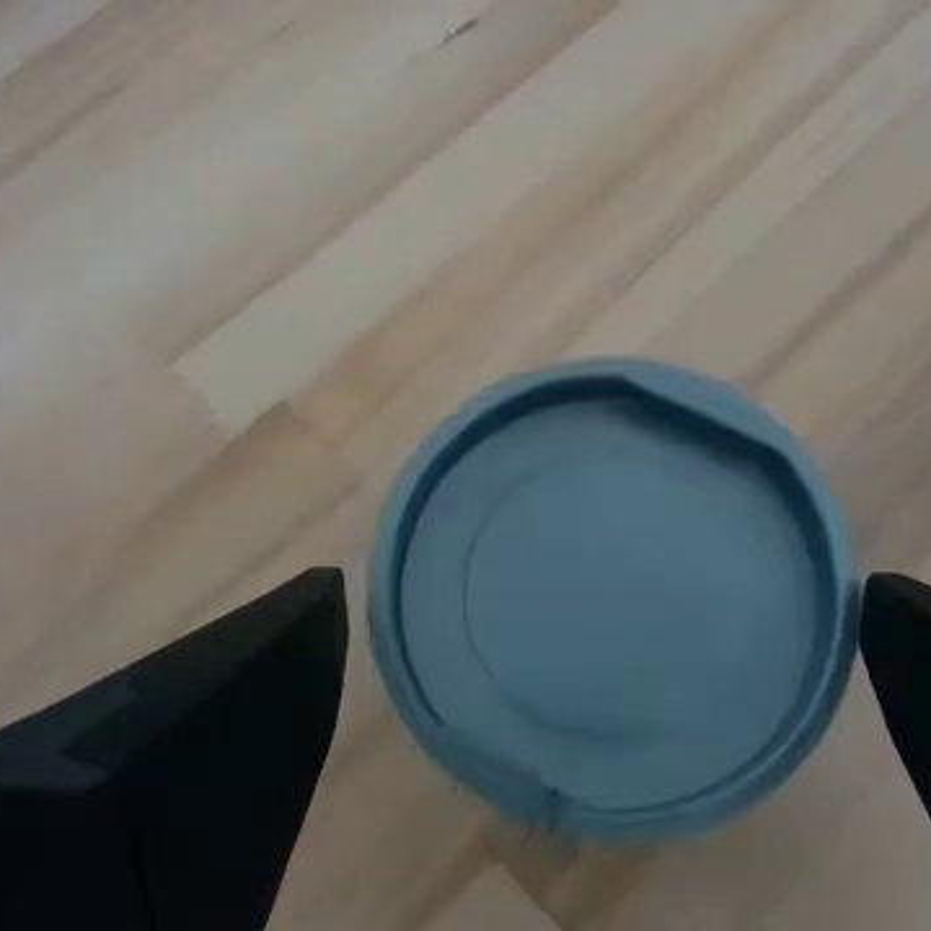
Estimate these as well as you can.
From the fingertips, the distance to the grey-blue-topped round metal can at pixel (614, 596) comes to 0.4 cm.
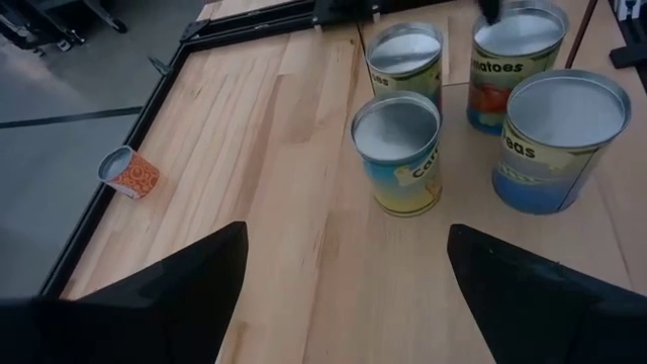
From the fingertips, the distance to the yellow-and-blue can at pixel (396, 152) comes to 14.7 cm.
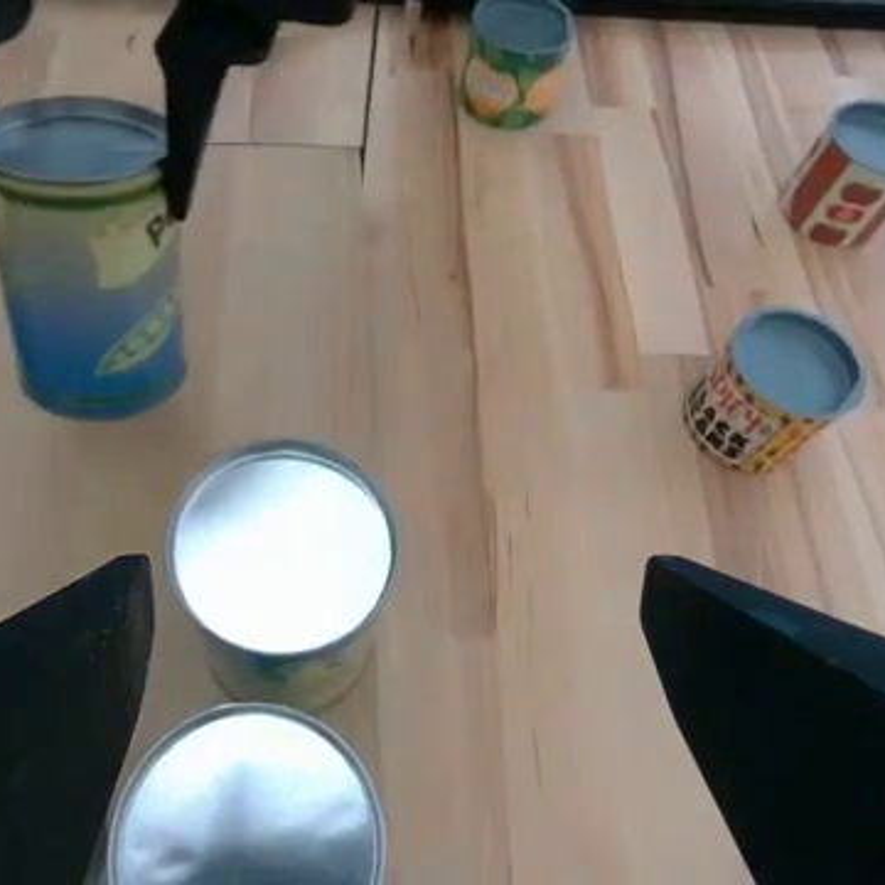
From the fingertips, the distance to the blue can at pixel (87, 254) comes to 19.5 cm.
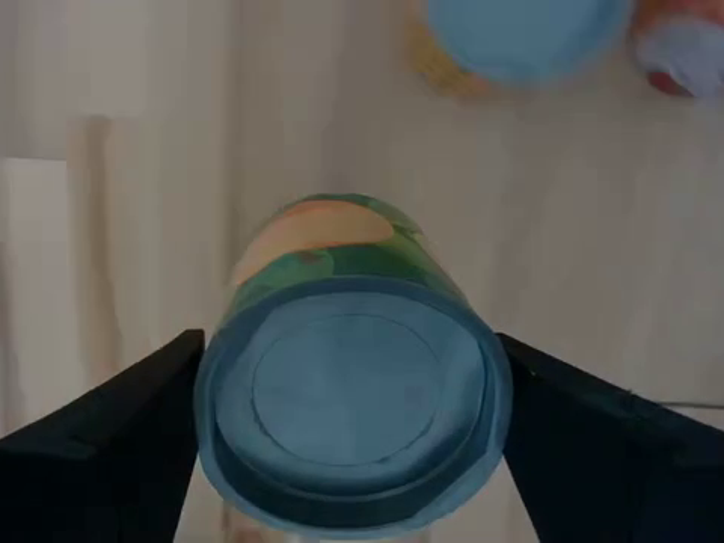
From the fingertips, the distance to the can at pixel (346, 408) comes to 2.0 cm.
